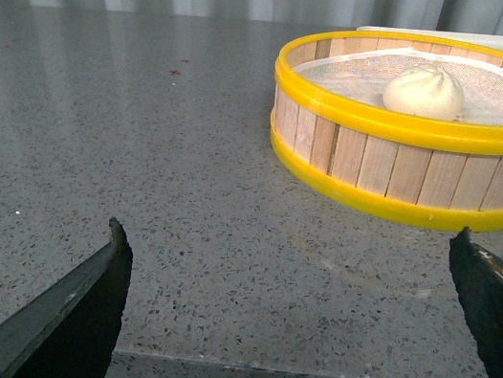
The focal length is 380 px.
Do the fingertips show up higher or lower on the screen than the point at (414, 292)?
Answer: Higher.
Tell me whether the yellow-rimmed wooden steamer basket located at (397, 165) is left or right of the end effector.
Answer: Right.
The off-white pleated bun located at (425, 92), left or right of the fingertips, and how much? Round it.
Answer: Right: 12 cm.
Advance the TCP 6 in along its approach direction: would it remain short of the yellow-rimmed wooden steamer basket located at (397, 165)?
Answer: No.
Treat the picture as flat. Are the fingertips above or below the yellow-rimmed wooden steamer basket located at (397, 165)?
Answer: Below.
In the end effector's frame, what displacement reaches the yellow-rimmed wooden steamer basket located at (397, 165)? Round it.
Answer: Right: 7 cm; down: 4 cm; forward: 11 cm.
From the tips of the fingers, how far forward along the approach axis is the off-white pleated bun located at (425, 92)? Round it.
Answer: 19 cm.
